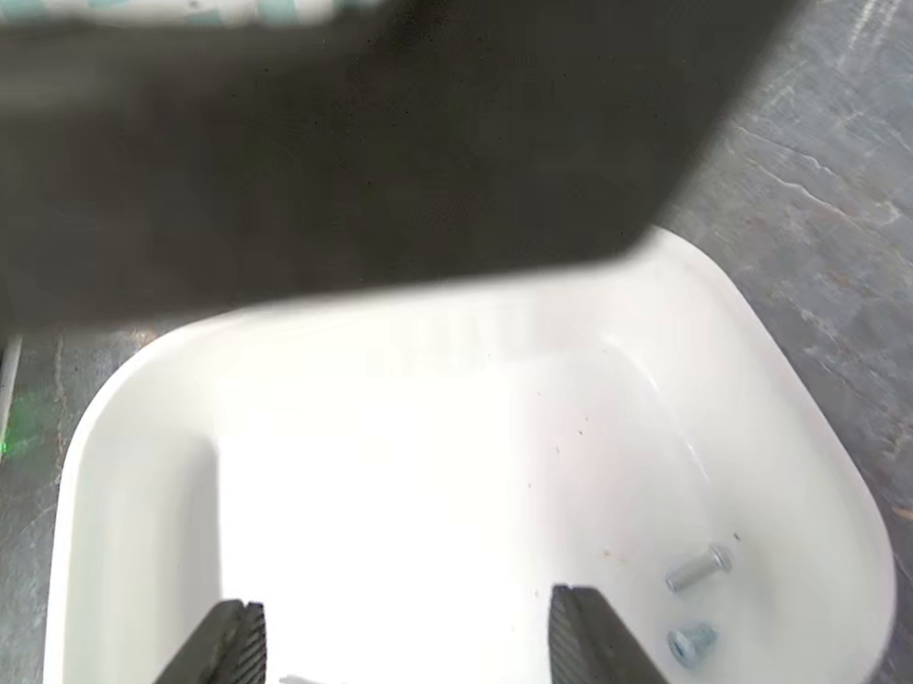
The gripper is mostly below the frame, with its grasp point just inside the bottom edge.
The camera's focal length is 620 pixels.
[request] What is the separation between the fingertips and the storage box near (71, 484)? [centimetres] Leave out the unit.
[reply] 16.0
